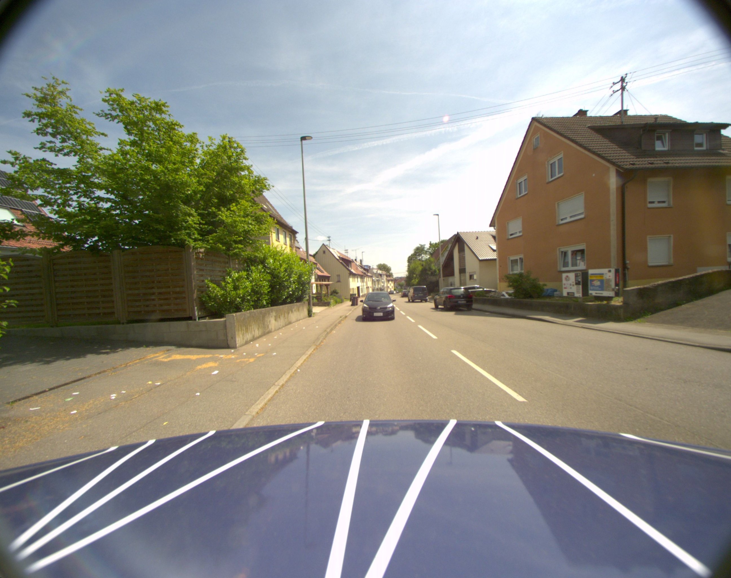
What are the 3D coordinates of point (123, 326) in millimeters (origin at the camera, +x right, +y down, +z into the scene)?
(-6476, 923, 6831)

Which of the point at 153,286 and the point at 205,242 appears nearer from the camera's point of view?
the point at 153,286

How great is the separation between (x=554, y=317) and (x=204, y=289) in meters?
13.6

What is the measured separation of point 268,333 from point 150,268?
3636 mm

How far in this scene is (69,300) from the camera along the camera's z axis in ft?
22.5

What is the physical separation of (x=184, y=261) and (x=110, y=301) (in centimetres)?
233

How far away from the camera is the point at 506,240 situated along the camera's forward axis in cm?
2082

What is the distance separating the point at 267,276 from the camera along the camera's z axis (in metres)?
10.4

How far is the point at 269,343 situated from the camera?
8.03 meters

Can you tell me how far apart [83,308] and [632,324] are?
16832 mm

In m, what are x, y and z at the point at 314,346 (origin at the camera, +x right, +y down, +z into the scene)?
(-1.54, 1.60, 7.49)

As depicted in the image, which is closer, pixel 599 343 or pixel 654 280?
pixel 599 343

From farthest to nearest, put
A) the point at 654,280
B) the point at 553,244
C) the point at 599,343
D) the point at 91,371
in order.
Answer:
the point at 553,244 → the point at 654,280 → the point at 599,343 → the point at 91,371

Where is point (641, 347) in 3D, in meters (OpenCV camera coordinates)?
(6.95, 1.40, 6.51)

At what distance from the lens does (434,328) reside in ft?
34.5

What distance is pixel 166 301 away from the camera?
6.72 m

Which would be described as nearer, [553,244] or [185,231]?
[185,231]

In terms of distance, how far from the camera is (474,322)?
39.3 feet

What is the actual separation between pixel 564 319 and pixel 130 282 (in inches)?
602

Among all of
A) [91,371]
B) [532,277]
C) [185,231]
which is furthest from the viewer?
[532,277]

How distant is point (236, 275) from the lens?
348 inches

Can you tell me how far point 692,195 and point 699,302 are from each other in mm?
7377

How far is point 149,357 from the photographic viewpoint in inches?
238
